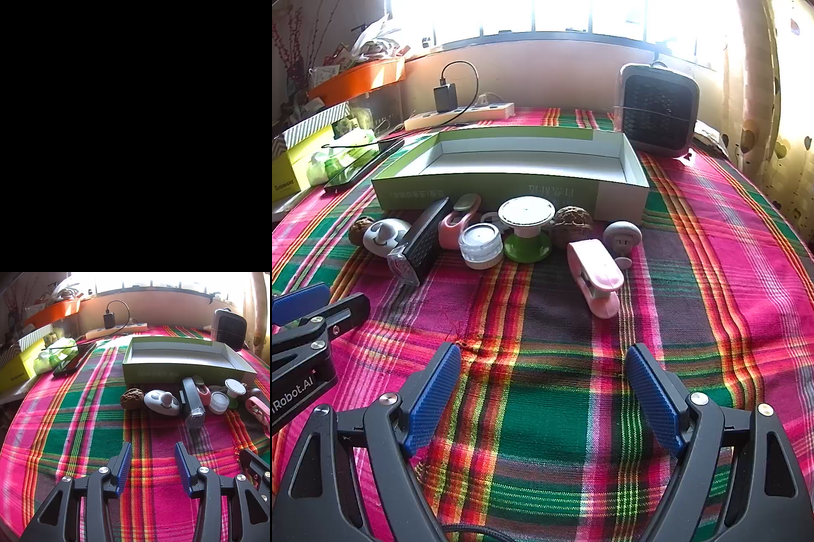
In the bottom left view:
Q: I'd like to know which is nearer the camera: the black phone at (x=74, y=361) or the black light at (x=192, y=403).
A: the black light
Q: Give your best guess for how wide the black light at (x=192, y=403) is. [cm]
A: approx. 2.1 centimeters
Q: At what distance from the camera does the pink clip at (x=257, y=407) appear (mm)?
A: approx. 140 millimeters
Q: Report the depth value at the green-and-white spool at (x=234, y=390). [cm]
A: approx. 14.2 centimeters
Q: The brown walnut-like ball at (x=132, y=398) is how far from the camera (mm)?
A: approx. 143 millimeters
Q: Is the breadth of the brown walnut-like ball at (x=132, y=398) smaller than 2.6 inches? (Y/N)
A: Y
